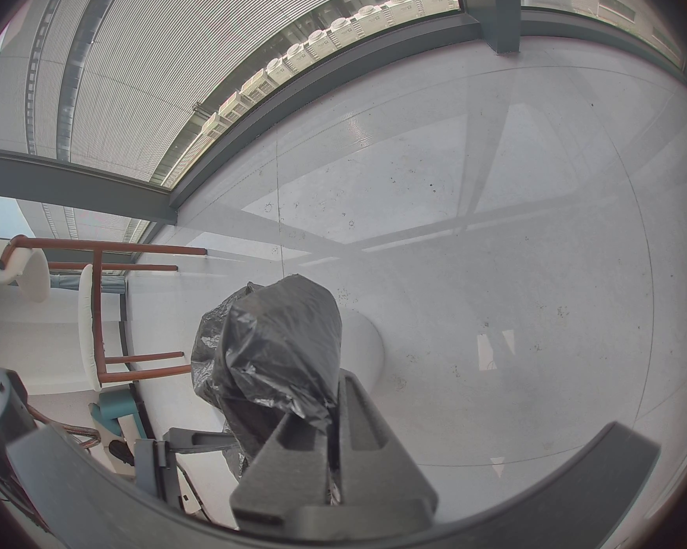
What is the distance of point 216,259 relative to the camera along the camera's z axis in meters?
0.640

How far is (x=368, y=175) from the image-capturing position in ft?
1.279

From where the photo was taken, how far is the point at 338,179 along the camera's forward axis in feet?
1.382

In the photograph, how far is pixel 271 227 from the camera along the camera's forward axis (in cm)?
51.2

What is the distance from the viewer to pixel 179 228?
831 mm

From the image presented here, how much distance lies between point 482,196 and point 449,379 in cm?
32.1

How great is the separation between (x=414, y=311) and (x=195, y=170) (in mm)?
967

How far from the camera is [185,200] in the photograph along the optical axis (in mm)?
818

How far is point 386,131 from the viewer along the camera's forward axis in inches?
14.57

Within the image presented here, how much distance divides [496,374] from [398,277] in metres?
0.245

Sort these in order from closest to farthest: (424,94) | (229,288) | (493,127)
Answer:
1. (493,127)
2. (424,94)
3. (229,288)

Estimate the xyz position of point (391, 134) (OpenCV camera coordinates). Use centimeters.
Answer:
(10.3, -29.0, 36.5)

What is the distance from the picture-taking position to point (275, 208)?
0.507 metres

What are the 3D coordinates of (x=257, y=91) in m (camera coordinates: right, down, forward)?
(-0.260, -0.562, 0.457)

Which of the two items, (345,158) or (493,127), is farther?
(345,158)

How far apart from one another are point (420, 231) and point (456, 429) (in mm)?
377

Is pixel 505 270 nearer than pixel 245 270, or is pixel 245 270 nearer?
pixel 505 270

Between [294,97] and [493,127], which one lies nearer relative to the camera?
[493,127]

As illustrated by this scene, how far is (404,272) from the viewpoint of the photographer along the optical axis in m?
0.356

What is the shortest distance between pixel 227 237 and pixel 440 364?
2.246ft

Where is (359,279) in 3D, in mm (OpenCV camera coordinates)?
(31, 9, 396)

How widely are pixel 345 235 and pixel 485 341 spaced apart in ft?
1.059

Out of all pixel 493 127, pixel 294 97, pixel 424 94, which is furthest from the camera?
pixel 294 97
